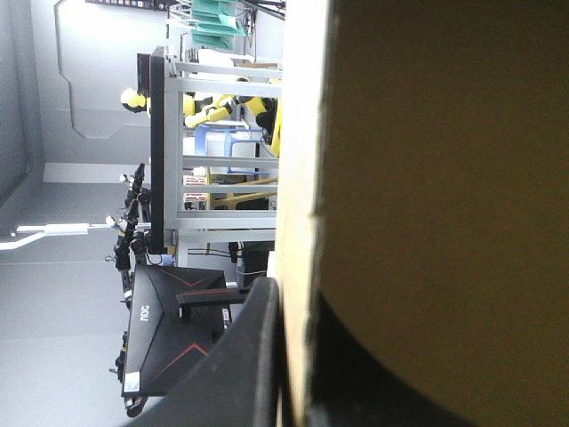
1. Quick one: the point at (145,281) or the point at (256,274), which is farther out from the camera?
point at (256,274)
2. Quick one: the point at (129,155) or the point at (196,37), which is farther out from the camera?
point at (129,155)
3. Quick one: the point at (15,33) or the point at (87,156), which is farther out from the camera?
point at (87,156)
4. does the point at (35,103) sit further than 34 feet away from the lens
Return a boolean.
false
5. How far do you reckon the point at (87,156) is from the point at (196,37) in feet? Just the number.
9.9
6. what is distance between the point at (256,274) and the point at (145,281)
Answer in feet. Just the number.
3.2
